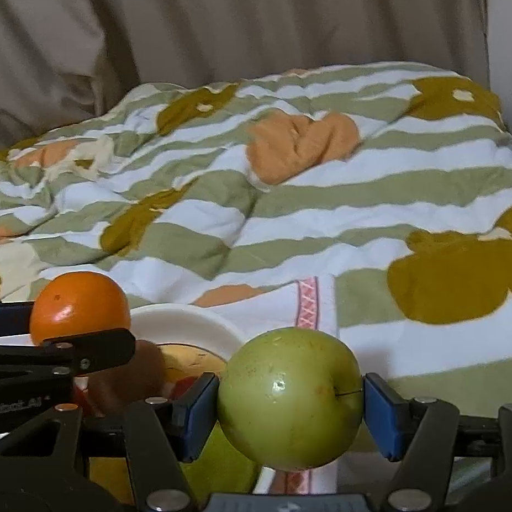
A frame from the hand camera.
### In camera depth, does carrying the small green apple at (289, 396) to the small orange fruit at (83, 301) take it farther from the lens or closer to the lens?
(A) closer (B) farther
(B) farther

### Going by the image alone, is the small green apple at (289, 396) on the right or the left of the small orange fruit at (83, 301)?
(A) left (B) right
(B) right

### From this view, does the small green apple at (289, 396) appear narrower than 0.018 m?
(A) Yes (B) No
(B) No

### Tell me whether the small orange fruit at (83, 301) needs to go down or up in the image to reach the small green apple at (289, 396).
(A) up (B) down
(B) down

